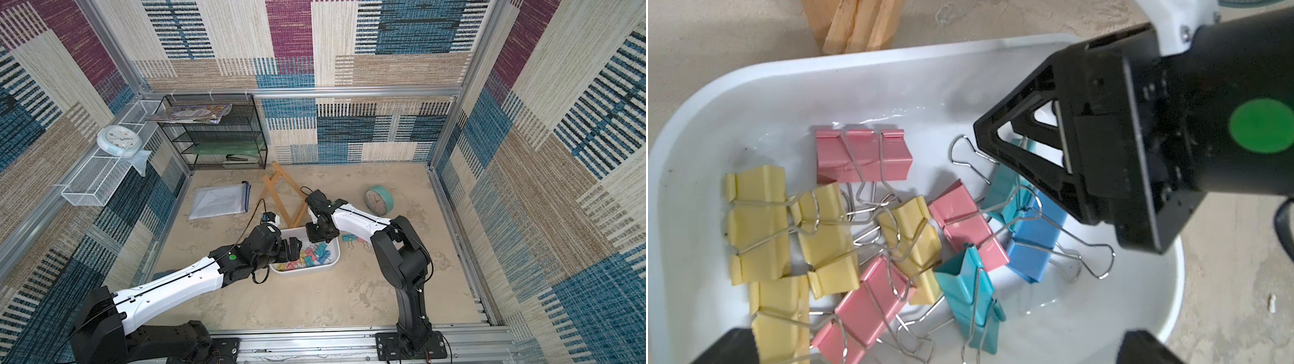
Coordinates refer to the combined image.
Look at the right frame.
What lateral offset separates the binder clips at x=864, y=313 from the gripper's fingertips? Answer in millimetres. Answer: 39 left
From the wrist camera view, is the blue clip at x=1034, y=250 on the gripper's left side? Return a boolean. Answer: False
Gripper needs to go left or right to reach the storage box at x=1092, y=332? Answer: right
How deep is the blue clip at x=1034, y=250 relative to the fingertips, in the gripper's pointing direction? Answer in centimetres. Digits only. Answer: 11.4
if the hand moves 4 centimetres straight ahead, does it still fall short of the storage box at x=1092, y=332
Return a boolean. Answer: True
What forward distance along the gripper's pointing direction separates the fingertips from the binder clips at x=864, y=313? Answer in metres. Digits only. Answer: 0.069
